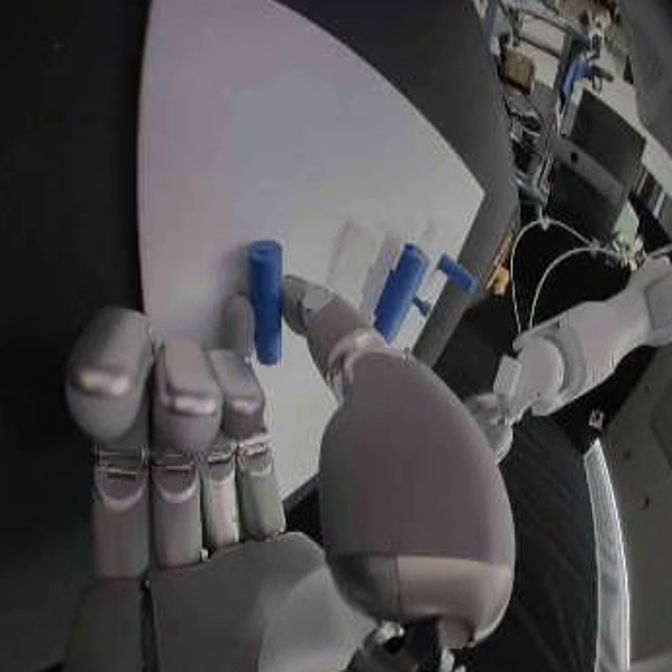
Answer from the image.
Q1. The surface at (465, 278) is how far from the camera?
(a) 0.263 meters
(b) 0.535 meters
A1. a

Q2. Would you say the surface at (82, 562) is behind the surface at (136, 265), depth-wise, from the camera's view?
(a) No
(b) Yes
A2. b

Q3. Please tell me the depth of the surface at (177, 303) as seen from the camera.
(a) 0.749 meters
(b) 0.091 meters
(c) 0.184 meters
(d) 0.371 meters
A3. b

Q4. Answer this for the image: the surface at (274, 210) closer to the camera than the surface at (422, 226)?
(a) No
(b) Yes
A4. b

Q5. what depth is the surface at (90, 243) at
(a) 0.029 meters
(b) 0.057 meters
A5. b

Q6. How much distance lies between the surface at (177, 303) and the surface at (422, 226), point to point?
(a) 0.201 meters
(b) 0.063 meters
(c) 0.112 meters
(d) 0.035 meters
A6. a

